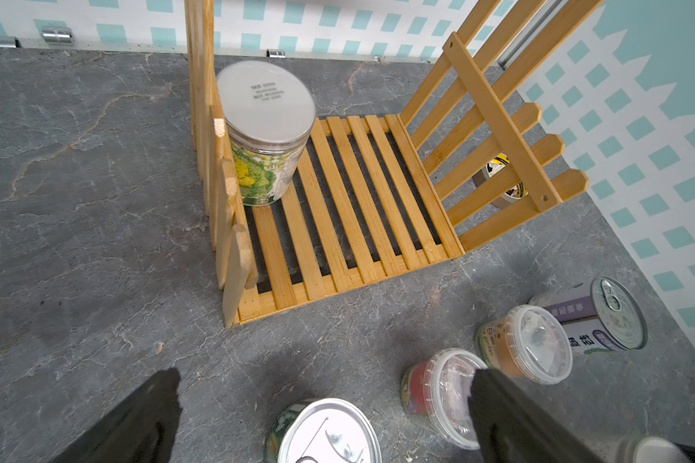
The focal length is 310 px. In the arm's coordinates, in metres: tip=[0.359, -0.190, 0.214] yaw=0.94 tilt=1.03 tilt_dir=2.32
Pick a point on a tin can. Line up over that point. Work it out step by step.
Tin can: pixel (267, 100)
Where the gripper would land: (251, 402)
Gap right in the image ≈ -0.022 m, after correcting for the viewing angle (in raw pixels, the point is right of the landing spot)
Gap up in the image ≈ 0.200 m
Image right, in the arm's axes = (cos(yaw), sin(yaw)) = (cos(0.94), sin(0.94)) = (0.590, 0.808)
Image up, in the arm's axes = (-sin(yaw), cos(yaw)) = (-0.808, 0.590)
Move = gap right × image right + gap up × image up = -0.022 × (0.590, 0.808) + 0.200 × (-0.808, 0.590) = (-0.175, 0.100) m
New position = tip + move = (0.359, -0.190) + (-0.175, 0.100) = (0.184, -0.090) m
Length of the move = √((-0.175)² + 0.100²) = 0.202 m
Lined up already (within 0.02 m)? 0.202 ≥ 0.02, so no
